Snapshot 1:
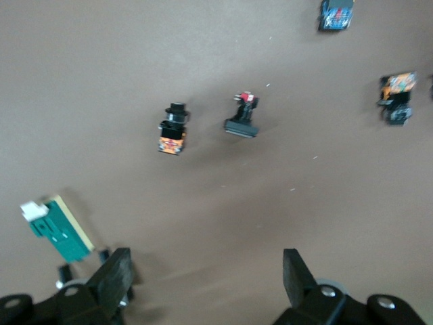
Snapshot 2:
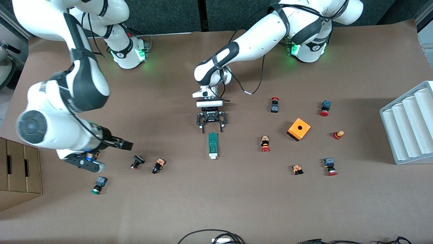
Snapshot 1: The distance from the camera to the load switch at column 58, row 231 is 45.0 cm.
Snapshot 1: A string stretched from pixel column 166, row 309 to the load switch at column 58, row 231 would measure 27.9 cm.
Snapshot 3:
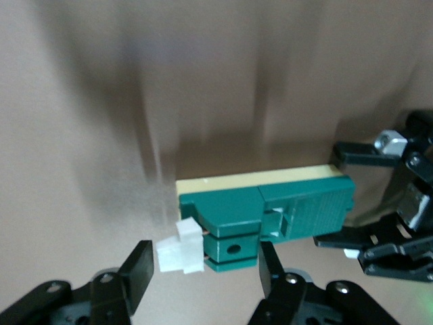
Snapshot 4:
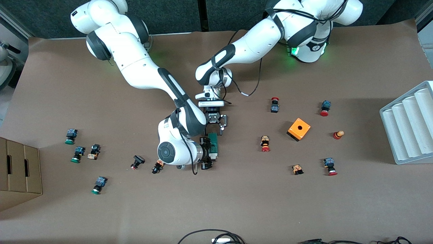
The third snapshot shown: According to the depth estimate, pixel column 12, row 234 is 17.4 cm from the camera.
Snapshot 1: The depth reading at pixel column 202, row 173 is 45.1 cm.
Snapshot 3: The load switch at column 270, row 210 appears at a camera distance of 17.2 cm.
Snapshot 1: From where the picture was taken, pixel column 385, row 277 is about 52.8 cm away.
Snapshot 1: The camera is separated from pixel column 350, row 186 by 45.9 cm.
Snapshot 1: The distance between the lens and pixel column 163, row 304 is 55.2 cm.
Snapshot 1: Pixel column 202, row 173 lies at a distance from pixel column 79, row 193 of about 22.4 cm.
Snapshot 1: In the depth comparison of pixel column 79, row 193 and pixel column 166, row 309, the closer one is pixel column 79, row 193.
